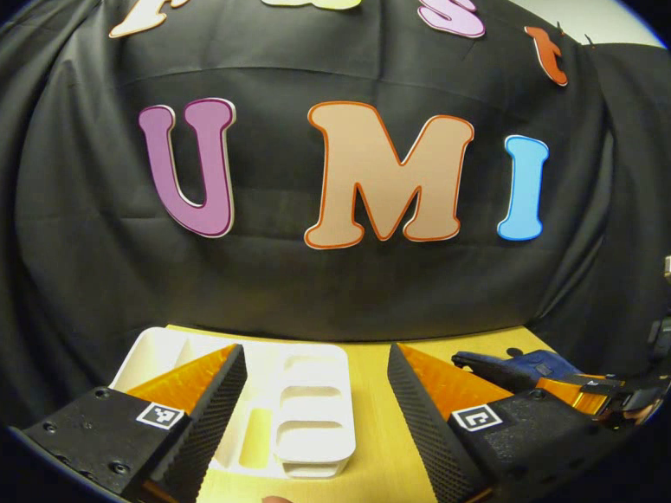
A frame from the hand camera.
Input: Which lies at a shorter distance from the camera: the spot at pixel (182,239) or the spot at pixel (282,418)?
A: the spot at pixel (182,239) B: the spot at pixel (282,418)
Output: B: the spot at pixel (282,418)
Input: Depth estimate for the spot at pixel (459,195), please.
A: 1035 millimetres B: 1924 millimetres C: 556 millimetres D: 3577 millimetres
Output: C: 556 millimetres
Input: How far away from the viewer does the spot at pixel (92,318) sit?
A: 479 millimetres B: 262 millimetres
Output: A: 479 millimetres
